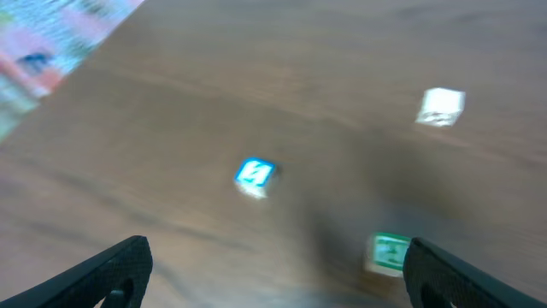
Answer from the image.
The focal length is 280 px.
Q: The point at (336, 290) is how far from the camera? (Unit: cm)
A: ~25.9 centimeters
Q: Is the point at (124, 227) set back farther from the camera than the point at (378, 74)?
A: nope
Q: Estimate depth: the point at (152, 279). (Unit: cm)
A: ~28.5 centimeters
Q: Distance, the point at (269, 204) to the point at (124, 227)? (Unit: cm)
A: ~17.1 centimeters
